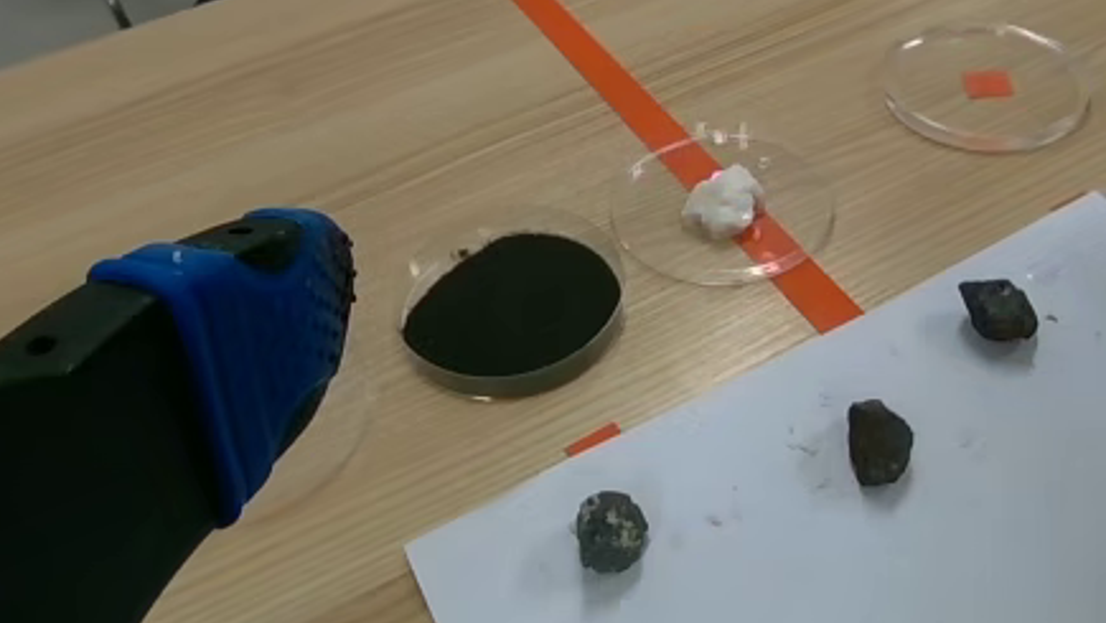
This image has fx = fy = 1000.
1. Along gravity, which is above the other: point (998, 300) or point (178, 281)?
Point (178, 281) is higher.
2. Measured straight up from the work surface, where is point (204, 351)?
Its height is 8.6 inches.
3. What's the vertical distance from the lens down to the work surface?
It's 11.1 inches up.
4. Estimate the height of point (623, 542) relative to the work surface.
Its height is 0.7 inches.
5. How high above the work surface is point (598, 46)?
It's 0.0 inches up.
